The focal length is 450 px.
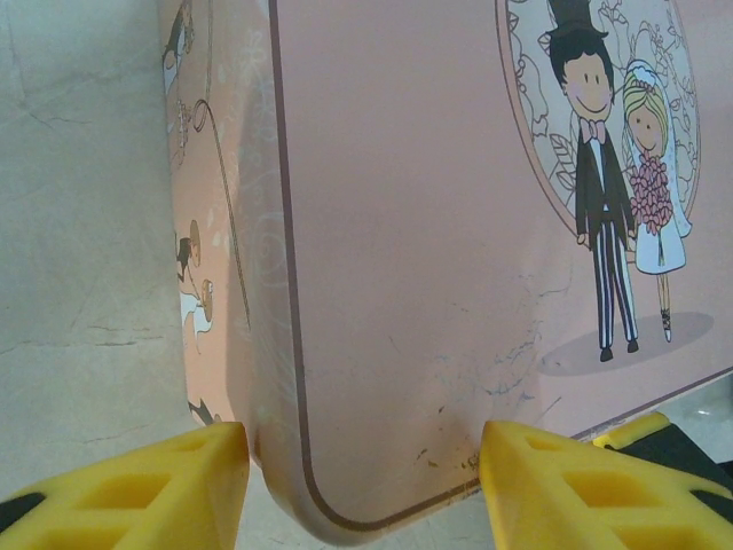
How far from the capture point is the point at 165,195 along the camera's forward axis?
0.142 meters

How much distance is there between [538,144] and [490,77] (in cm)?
2.1

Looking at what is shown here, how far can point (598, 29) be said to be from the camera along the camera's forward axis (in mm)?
132

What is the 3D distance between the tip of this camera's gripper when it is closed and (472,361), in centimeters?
2.9

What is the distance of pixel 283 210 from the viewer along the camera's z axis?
7.7cm

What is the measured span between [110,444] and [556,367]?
0.125 meters

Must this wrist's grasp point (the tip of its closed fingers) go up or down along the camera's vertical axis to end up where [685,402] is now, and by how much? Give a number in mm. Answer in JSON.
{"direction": "down", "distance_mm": 61}

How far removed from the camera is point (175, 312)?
0.465 feet

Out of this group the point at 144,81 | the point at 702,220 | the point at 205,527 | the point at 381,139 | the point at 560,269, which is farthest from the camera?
the point at 702,220

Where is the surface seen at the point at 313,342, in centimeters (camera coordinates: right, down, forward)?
(-0.8, 1.1, 7.8)

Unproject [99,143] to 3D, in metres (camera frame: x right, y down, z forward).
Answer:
(-0.078, -0.040, 0.133)

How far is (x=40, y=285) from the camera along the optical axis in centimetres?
12.3

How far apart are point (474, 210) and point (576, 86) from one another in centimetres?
5.7

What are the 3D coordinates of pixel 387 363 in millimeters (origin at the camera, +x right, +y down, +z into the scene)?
(5, 16, 85)

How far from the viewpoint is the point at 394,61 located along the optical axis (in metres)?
0.090

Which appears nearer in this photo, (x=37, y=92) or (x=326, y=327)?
(x=326, y=327)

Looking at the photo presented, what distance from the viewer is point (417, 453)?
86 mm

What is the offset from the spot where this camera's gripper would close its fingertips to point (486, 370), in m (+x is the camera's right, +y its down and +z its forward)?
(0.027, -0.015, 0.005)

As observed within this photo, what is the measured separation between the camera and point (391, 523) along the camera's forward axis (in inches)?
3.22

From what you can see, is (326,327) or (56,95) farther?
(56,95)

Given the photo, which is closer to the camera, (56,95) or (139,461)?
(139,461)

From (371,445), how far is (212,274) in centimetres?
5.6

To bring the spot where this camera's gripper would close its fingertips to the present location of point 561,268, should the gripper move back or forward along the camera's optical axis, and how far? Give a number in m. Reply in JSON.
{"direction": "forward", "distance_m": 0.022}

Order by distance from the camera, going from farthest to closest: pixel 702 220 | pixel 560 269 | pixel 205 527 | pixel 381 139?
pixel 702 220
pixel 560 269
pixel 381 139
pixel 205 527

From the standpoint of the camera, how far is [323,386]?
7.8 cm

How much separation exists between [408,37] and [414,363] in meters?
0.067

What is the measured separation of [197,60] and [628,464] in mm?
123
